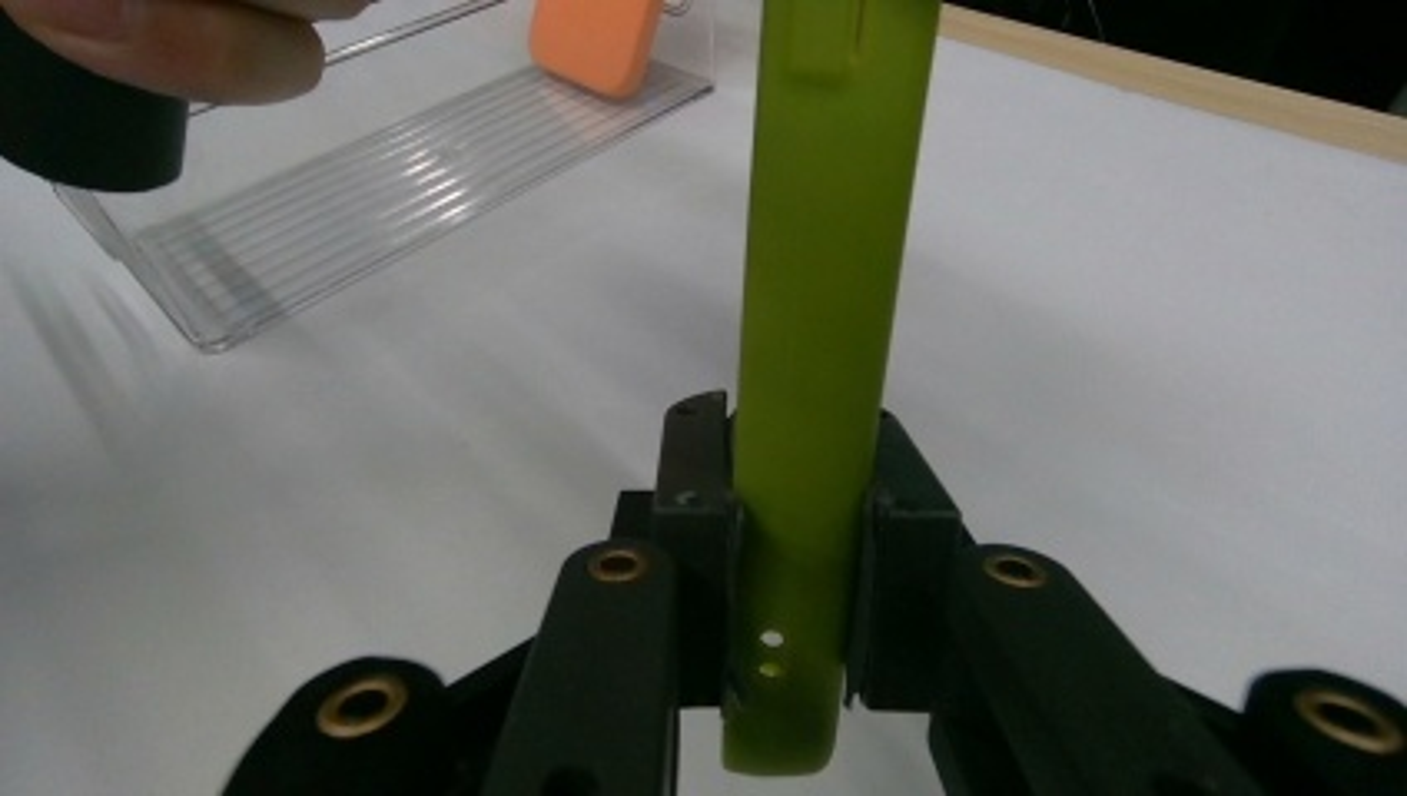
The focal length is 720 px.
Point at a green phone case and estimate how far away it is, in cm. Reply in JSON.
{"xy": [847, 48], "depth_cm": 6.3}
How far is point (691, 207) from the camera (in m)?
0.284
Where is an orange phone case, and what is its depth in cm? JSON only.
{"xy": [592, 34], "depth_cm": 33.9}
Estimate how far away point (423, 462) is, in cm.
20.6
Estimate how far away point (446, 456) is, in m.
0.207
